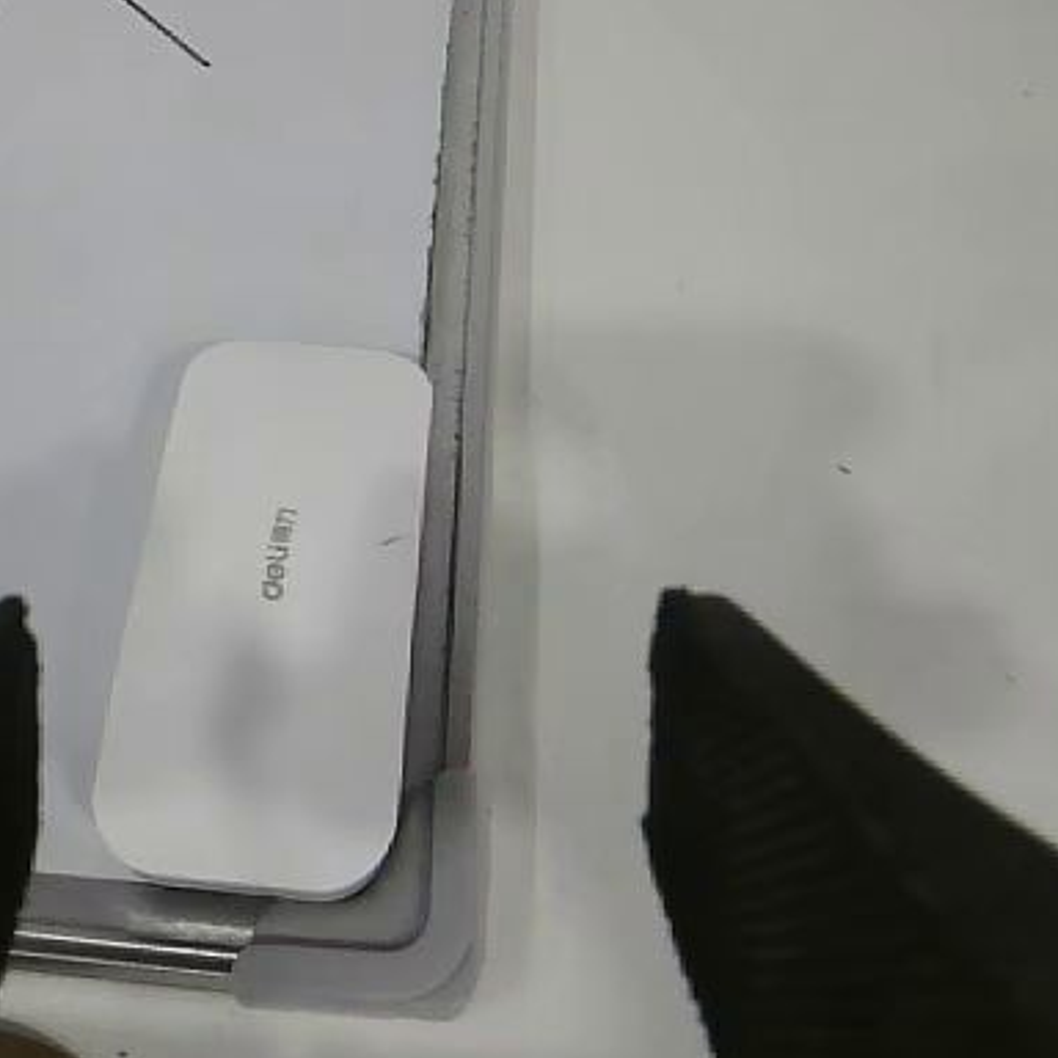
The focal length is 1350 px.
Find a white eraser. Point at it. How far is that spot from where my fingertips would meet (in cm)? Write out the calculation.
Where the fingertips would meet: at (337, 685), depth ≈ 12.1 cm
White eraser: at (254, 720), depth ≈ 27.6 cm
Forward = object depth - fingertip depth = 27.6 - 12.1 = 15.5 cm
Right of the fingertips ≈ -1.8 cm
Down from the fingertips ≈ 4.0 cm
Straight-line distance = sqrt(forward^2 + right^2 + down^2) = sqrt(15.5^2 + (-1.8)^2 + 4.0^2) = 16.1 cm
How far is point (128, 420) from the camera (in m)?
0.361
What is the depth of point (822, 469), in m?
0.357
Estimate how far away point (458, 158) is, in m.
0.410
